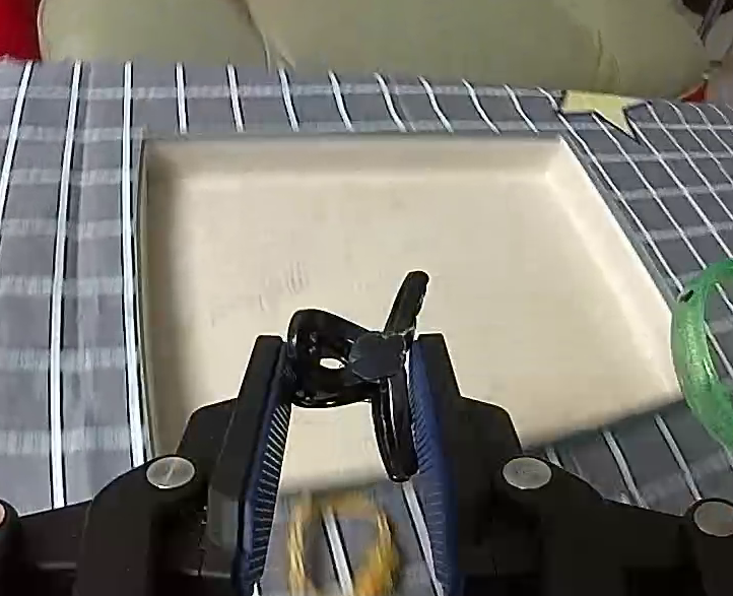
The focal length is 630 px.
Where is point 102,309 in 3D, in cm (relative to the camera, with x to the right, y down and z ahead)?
(-13.3, 0.9, 29.9)

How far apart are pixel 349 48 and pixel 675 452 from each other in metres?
0.56

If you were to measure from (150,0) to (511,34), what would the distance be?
0.46 m

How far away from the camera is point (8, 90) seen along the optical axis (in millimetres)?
370

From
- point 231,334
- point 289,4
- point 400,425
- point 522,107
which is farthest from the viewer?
point 289,4

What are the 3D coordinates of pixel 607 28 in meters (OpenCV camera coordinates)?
(0.362, -0.385, 0.815)

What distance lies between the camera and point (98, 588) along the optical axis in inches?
2.24

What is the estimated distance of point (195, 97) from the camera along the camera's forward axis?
0.41 m

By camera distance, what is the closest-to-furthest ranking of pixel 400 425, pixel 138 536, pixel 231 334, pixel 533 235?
pixel 138 536, pixel 400 425, pixel 231 334, pixel 533 235

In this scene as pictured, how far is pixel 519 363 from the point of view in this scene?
33.1cm

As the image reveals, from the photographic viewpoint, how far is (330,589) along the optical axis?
0.801 feet

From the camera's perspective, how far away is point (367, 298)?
336 mm

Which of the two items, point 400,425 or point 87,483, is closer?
point 400,425

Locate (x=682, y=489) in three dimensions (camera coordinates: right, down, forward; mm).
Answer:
(171, 111, 303)

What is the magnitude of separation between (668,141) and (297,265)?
0.38 metres

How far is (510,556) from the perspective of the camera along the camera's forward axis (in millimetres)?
70

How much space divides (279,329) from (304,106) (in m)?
0.20

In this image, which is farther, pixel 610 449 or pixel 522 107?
pixel 522 107

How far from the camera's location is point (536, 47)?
748 millimetres

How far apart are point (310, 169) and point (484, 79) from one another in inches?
16.60

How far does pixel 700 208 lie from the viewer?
0.46 m

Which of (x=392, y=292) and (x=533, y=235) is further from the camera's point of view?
(x=533, y=235)

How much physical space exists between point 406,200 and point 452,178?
1.75 inches
